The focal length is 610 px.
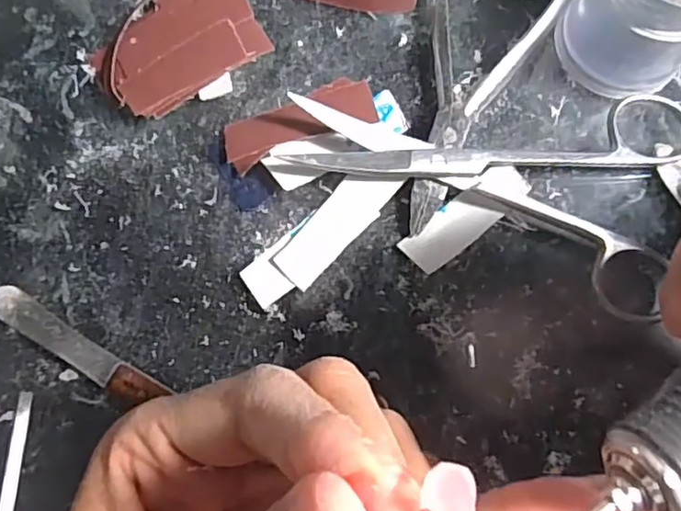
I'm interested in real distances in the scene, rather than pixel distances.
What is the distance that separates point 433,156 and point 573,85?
0.209 feet

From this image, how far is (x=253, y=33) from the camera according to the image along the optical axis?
0.21 meters

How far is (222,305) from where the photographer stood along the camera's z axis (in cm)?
20.3

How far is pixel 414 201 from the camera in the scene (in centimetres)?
20.1

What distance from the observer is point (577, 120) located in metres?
0.21

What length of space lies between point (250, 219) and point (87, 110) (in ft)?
0.24

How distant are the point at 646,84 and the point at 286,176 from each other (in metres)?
0.13

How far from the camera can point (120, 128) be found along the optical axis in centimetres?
21.4

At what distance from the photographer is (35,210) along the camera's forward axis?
0.21 m

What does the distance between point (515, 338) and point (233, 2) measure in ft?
0.50

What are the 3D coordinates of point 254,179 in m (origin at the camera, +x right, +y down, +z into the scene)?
(-0.030, -0.027, 0.208)

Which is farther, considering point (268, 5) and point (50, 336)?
point (268, 5)

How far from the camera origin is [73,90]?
8.51 inches

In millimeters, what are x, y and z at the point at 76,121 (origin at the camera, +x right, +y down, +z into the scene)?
(-95, -49, 214)

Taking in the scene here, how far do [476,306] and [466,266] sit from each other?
14 millimetres

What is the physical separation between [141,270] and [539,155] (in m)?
0.14

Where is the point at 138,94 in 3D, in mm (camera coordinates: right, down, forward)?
(-71, -57, 208)

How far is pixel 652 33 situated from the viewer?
0.18 meters

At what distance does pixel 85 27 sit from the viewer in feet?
0.72
